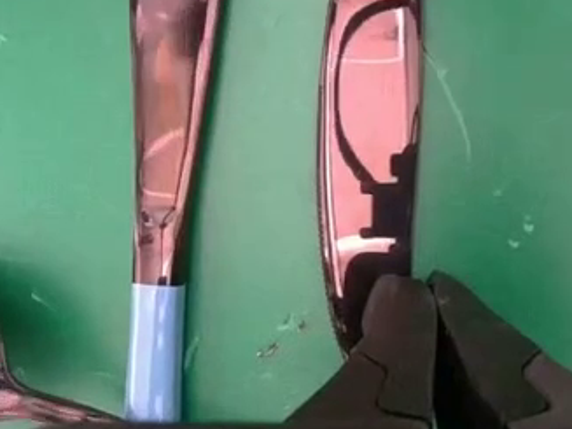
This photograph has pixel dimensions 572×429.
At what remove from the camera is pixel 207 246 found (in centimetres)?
9.7

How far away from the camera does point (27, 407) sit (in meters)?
0.100

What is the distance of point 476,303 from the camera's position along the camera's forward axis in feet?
0.276

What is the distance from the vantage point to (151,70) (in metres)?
0.094

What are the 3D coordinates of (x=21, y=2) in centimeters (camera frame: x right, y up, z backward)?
(-4.2, 3.5, -10.0)

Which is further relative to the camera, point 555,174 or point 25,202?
point 25,202

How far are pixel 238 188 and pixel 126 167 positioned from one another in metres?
0.019

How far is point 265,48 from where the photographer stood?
9.2 centimetres

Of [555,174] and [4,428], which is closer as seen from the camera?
[555,174]

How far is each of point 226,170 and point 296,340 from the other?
3.0 centimetres

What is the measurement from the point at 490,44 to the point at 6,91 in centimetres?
7.9

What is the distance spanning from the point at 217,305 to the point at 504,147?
5.3cm

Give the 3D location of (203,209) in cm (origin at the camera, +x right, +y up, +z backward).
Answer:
(-1.3, 0.1, -9.7)

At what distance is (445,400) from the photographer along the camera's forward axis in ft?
0.250

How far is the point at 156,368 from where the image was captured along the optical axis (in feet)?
0.318

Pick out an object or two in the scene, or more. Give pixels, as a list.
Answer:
- shiny knife blade (368, 95)

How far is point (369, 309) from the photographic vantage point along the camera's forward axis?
86mm
